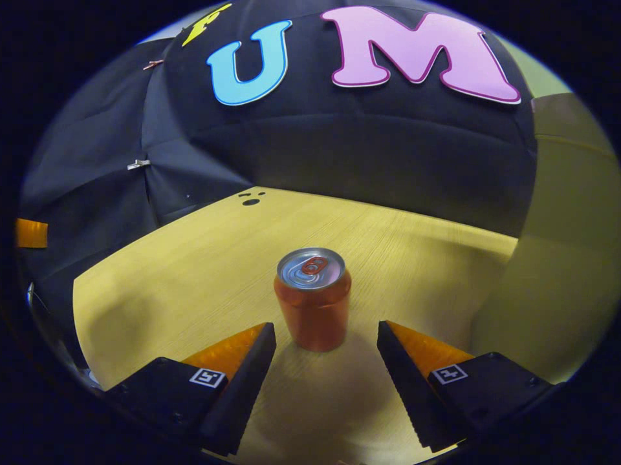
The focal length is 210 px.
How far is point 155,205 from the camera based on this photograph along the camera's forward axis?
760 mm

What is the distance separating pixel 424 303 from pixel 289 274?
0.194m

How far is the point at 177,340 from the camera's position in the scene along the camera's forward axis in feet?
0.621

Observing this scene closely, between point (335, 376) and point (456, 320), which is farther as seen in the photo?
point (456, 320)

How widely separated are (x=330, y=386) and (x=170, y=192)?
37.83 inches

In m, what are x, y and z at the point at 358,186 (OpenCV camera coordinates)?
(0.123, -0.134, 0.513)

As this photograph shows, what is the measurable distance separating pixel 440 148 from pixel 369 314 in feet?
1.180

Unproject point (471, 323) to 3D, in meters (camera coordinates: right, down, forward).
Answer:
(0.198, 0.128, 0.175)

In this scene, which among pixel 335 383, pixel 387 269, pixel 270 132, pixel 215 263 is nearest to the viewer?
pixel 335 383

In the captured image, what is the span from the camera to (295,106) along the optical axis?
0.405 metres

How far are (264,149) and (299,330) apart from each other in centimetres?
57.6

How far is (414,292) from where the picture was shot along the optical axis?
0.244m

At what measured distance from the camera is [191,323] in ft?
0.715

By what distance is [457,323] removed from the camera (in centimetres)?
18.2

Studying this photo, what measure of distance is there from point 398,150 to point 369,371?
1.413ft

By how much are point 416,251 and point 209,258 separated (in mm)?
383

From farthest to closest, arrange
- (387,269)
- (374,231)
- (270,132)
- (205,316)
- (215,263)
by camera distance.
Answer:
(270,132)
(374,231)
(215,263)
(387,269)
(205,316)

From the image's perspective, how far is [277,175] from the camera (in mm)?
650

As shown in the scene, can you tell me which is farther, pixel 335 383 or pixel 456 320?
pixel 456 320

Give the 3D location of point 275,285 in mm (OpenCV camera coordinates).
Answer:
(-26, 44, 147)

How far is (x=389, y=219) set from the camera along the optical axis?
44.8 cm

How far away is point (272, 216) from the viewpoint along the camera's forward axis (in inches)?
20.32

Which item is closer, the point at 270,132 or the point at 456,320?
the point at 456,320
